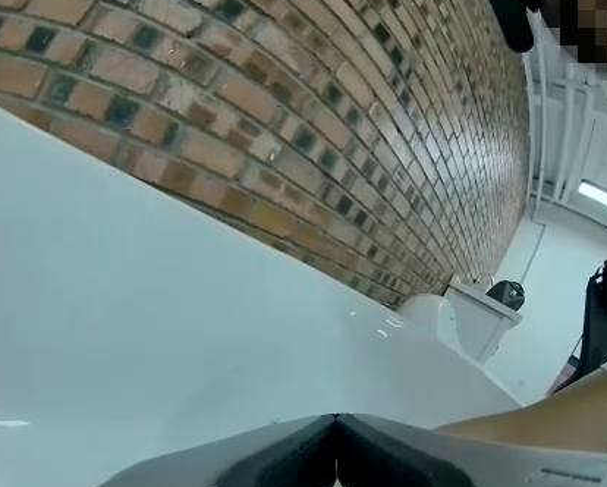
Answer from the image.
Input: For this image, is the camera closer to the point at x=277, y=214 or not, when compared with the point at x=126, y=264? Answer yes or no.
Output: No.
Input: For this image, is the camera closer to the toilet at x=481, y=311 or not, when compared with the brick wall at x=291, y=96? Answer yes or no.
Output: No.
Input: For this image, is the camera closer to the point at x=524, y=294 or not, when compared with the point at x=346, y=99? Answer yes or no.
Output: No.
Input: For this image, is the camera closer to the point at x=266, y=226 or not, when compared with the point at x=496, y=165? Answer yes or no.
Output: Yes.
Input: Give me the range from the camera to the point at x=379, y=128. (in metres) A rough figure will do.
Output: 0.54 metres.
